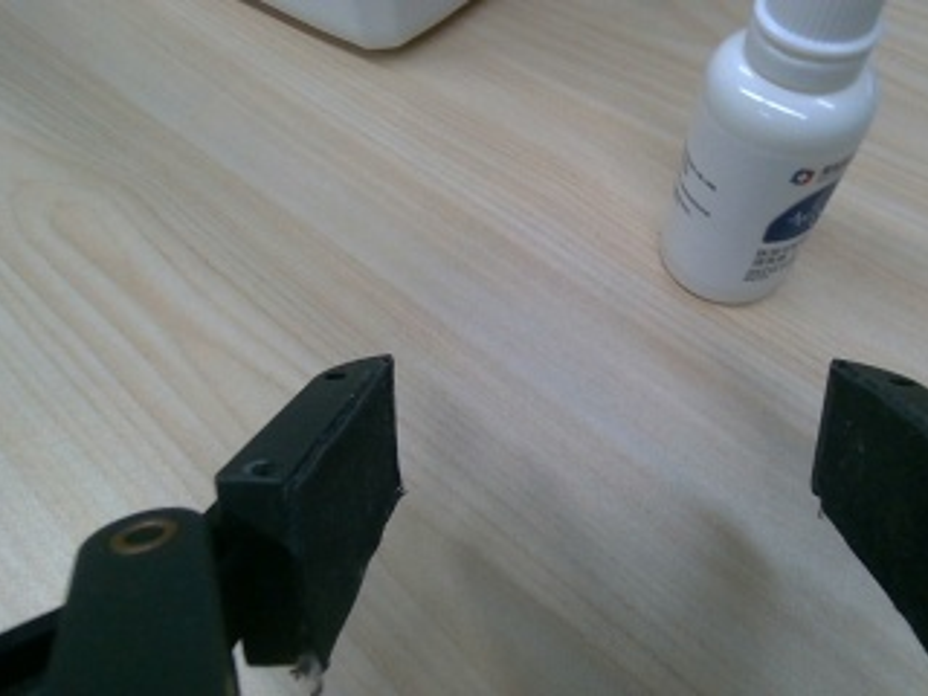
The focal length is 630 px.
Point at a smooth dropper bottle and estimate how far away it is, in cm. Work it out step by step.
Pixel: (790, 91)
Edges: (695, 121), (848, 165)
Size in the image = √((848 - 695)² + (165 - 121)²) = 159 px
Actual size ≈ 2.8 cm
Depth = focal length · actual size / size in the image = 630 · 2.8 / 159 = 11.1 cm
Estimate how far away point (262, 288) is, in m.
0.15
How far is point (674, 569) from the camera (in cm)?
11.6
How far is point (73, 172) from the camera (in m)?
0.16
